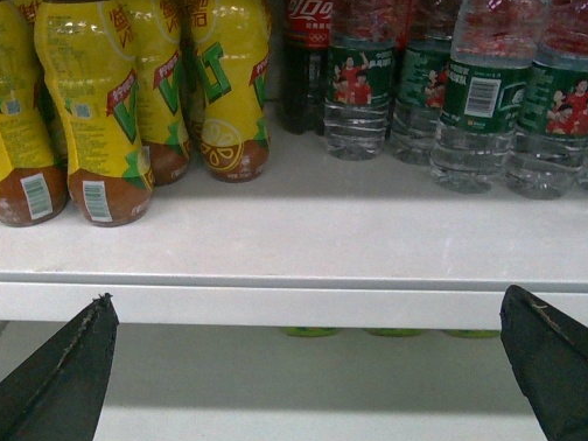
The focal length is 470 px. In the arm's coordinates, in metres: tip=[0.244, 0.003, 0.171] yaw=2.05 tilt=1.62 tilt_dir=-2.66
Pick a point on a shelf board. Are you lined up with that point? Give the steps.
Shelf board: at (335, 242)
Spot straight below the gripper: below the image
Error right in the image ≈ 0.048 m
Error up in the image ≈ 0.238 m
Image right, in the arm's axes = (cos(yaw), sin(yaw)) = (cos(2.05), sin(2.05)) = (-0.461, 0.887)
Image up, in the arm's axes = (-sin(yaw), cos(yaw)) = (-0.887, -0.461)
Move = error right × image right + error up × image up = 0.048 × (-0.461, 0.887) + 0.238 × (-0.887, -0.461) = (-0.233, -0.067) m
New position = tip + move = (0.244, 0.003) + (-0.233, -0.067) = (0.011, -0.064) m
Distance to move = √((-0.233)² + (-0.067)²) = 0.242 m
Lined up (within 0.02 m)? 0.242 ≥ 0.02, so no
